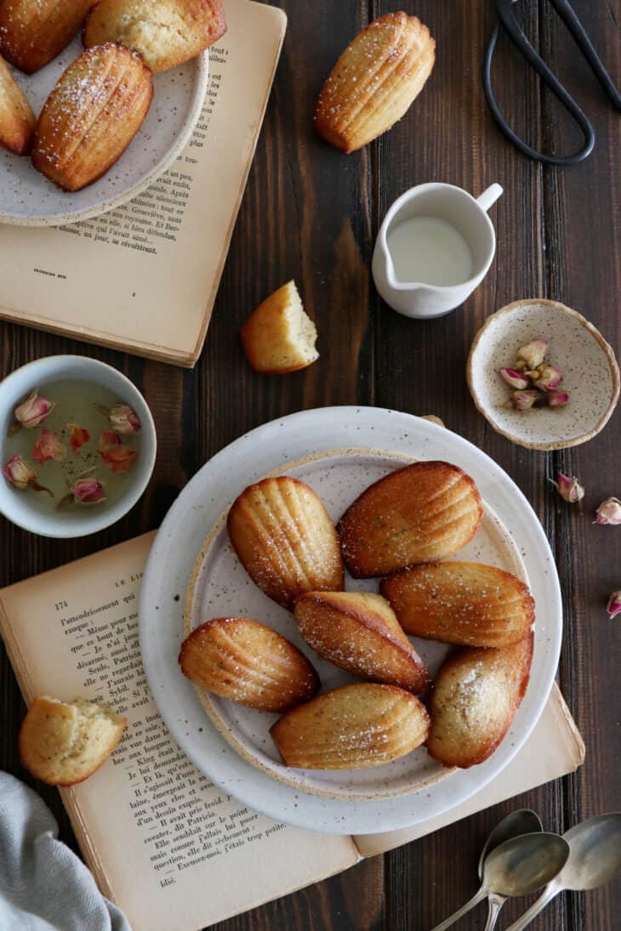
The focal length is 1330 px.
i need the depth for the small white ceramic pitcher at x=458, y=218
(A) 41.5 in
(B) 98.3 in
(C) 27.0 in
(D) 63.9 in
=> (C) 27.0 in
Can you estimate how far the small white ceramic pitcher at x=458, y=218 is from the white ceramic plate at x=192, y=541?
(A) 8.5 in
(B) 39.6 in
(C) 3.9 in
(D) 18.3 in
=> (A) 8.5 in
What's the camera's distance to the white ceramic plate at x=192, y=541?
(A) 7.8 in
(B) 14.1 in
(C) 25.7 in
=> (C) 25.7 in
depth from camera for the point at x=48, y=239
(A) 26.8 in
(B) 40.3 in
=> (A) 26.8 in
